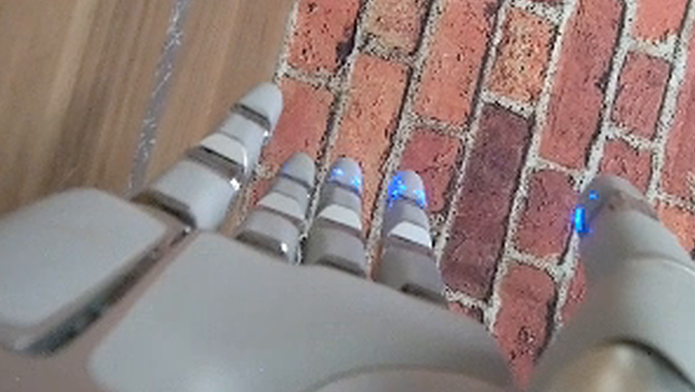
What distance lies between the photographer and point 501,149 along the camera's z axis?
53.1cm

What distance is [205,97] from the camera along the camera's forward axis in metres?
0.34

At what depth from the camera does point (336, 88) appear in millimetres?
527

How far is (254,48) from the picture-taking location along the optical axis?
427mm

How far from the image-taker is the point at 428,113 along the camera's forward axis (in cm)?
52.8

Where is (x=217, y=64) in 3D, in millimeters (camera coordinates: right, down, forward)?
(-85, -82, 348)

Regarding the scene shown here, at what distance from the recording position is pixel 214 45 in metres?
0.33

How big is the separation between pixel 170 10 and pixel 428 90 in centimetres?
31.9

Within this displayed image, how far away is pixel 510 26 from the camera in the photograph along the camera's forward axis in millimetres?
522

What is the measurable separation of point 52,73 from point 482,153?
42.3cm

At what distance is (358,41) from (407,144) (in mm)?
110

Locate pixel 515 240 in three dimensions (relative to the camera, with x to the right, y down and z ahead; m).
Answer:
(0.177, 0.042, 0.537)

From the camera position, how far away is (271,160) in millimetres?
530

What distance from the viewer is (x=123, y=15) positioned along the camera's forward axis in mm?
215

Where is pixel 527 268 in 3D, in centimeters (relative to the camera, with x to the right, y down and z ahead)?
(18.9, 6.9, 53.9)

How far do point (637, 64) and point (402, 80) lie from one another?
0.834ft
